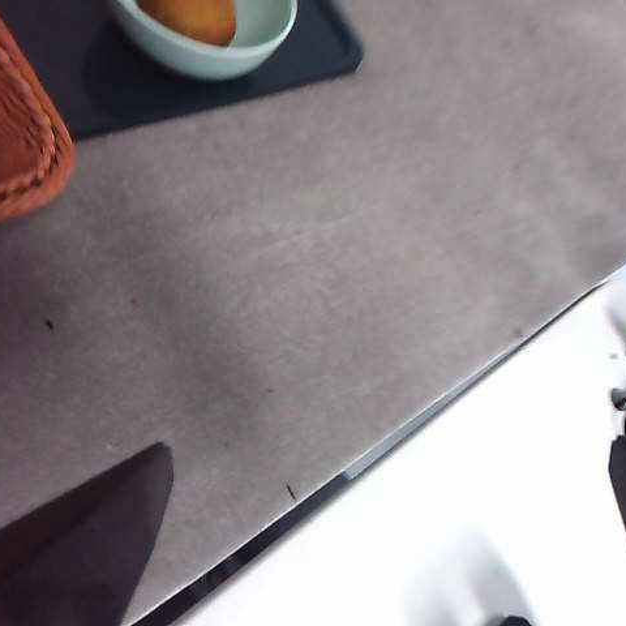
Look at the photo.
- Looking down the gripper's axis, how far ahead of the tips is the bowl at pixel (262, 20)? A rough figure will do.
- 35cm ahead.
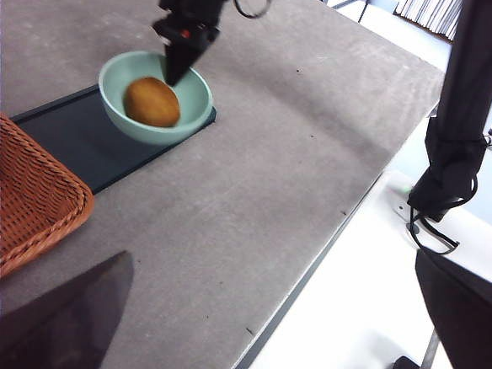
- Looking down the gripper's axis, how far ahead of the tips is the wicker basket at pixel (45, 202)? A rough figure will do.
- 27cm ahead.
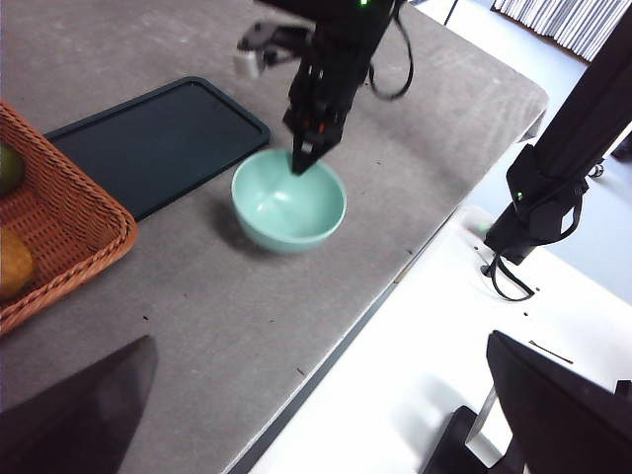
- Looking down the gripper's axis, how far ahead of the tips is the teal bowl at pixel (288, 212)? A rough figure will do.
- 41cm ahead.
